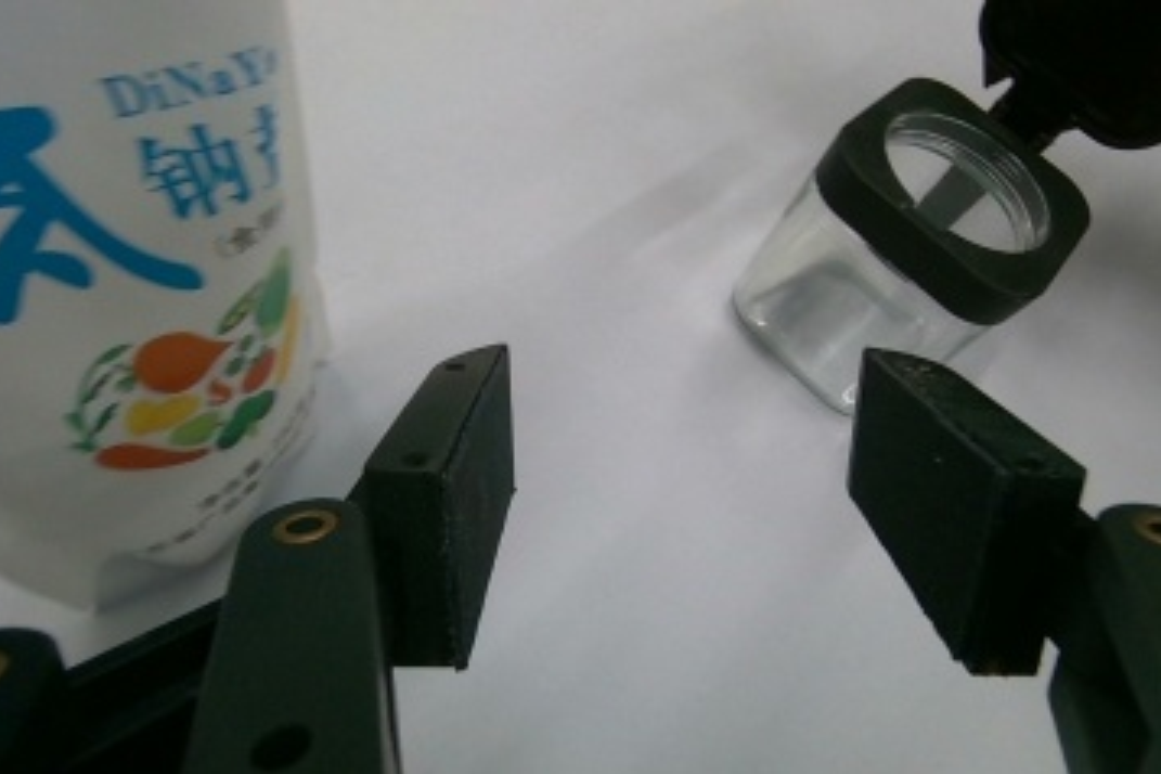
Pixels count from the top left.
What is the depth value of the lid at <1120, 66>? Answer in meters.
0.214 meters.
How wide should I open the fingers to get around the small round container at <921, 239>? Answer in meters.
0.066 meters wide.
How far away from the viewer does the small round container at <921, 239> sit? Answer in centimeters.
Estimated at 19.3 centimeters.
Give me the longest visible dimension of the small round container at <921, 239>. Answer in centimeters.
Approximately 10.3 centimeters.
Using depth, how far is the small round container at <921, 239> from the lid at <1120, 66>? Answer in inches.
The distance is about 3.7 inches.
